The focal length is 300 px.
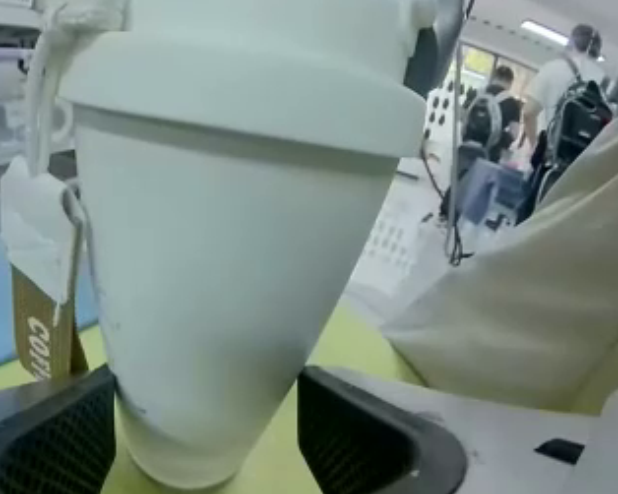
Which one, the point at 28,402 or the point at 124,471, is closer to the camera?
the point at 28,402

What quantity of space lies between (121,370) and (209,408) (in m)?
0.034

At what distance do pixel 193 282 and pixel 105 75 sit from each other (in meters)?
0.047

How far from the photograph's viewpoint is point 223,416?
9.7 cm

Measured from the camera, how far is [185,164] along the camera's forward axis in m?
0.047

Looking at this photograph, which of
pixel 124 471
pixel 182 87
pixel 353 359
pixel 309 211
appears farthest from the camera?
pixel 353 359

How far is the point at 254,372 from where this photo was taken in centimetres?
8.8

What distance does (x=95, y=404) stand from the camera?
0.076 metres

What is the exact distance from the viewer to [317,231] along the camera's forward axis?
0.066 meters

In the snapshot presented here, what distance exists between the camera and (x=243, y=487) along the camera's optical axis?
13.9cm

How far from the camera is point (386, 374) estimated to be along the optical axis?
270mm

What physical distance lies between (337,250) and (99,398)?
0.092 meters

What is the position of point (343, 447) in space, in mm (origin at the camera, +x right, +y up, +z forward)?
(16, -69, 97)

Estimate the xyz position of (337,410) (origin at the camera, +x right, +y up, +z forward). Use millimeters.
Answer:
(12, -55, 100)

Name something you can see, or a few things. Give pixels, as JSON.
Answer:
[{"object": "paper tag", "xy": [34, 313]}]

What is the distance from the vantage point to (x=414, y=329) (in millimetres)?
298

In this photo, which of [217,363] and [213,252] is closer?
[213,252]

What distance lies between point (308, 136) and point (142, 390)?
0.096 meters
